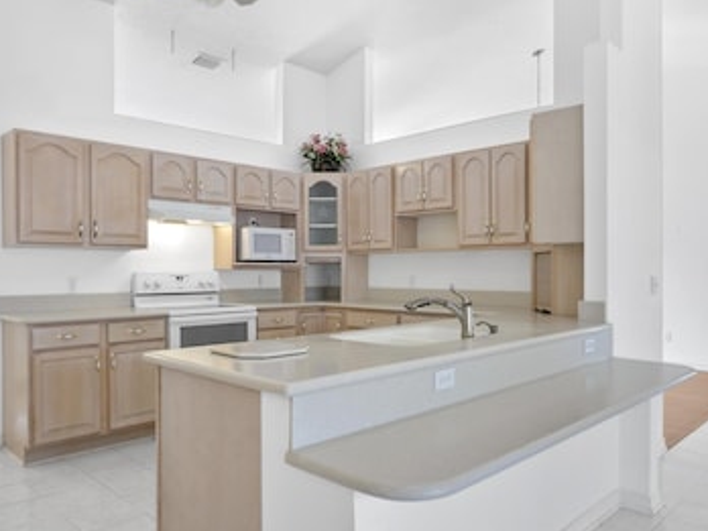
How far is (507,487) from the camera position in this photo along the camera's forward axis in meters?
2.23

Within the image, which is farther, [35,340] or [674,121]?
[674,121]

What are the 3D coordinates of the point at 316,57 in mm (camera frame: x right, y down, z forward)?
(-397, -2082, 5814)

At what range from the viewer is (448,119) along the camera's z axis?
5.50m

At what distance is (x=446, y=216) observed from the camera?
5.12 metres

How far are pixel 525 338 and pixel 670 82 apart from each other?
6134mm

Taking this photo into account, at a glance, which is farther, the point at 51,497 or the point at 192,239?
the point at 192,239

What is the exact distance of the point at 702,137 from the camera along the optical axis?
697 centimetres

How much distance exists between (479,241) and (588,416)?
110 inches

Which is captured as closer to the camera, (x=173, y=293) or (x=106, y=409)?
(x=106, y=409)

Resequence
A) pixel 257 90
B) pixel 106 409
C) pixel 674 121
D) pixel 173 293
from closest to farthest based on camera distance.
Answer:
pixel 106 409 → pixel 173 293 → pixel 257 90 → pixel 674 121

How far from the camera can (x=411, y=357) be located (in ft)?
6.27

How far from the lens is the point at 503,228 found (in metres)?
4.37

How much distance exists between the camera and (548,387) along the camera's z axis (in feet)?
7.40

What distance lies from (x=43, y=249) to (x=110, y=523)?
220cm

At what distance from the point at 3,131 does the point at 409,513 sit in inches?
149

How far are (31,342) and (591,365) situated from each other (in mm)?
3229

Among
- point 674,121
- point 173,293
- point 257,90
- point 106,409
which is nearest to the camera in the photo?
point 106,409

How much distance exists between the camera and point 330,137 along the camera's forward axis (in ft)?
19.4

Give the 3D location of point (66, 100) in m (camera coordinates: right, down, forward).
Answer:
(-2.17, -1.24, 4.24)

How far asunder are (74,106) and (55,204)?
86cm

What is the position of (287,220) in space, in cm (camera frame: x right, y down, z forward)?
(-66, -44, 560)

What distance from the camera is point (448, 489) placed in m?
1.22
